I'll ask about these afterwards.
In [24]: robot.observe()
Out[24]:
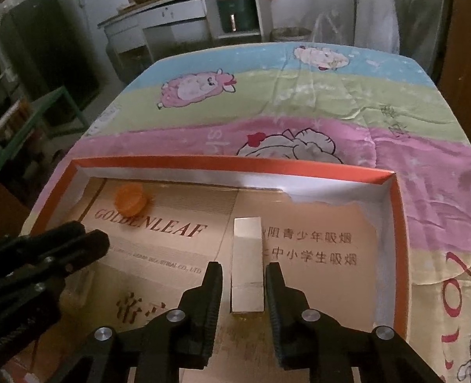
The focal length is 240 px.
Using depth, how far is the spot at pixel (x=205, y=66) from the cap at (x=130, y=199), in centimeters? The real-world distance between the spot at pixel (x=205, y=66) and the cap at (x=130, y=199) is approximately 28.6 cm.
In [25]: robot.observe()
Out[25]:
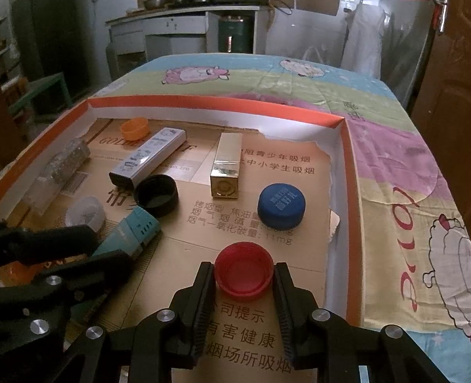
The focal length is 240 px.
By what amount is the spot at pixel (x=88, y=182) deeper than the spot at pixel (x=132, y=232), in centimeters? In this image, the spot at pixel (x=88, y=182) is behind the spot at pixel (x=132, y=232) by roughly 5.1 cm.
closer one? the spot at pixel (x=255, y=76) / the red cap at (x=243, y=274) Depth-wise, of the spot at pixel (x=255, y=76) and the red cap at (x=243, y=274), the nearer is the red cap at (x=243, y=274).
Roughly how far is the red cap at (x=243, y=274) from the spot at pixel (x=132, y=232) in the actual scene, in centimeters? Measured point to point, the red cap at (x=243, y=274) and the spot at pixel (x=132, y=232) are 6.7 cm apart.
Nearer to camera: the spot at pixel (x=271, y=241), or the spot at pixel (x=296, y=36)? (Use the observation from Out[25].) Out of the spot at pixel (x=271, y=241) and the spot at pixel (x=296, y=36), closest to the camera is the spot at pixel (x=271, y=241).
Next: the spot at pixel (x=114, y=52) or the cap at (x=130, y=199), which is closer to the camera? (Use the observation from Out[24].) Of the spot at pixel (x=114, y=52) and the cap at (x=130, y=199), the lower depth value goes to the cap at (x=130, y=199).
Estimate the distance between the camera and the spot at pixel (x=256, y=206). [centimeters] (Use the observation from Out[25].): The camera is separated from the spot at pixel (x=256, y=206) by 16.1 cm.
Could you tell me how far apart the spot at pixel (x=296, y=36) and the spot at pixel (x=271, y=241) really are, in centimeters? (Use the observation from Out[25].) distance from the spot at pixel (x=296, y=36) to the spot at pixel (x=271, y=241) is roughly 195.2 cm
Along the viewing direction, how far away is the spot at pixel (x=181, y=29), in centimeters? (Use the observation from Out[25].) The distance between the lens and the spot at pixel (x=181, y=29) is 135.7 cm.
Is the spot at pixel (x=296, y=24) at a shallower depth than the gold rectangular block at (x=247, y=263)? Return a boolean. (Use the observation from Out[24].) False
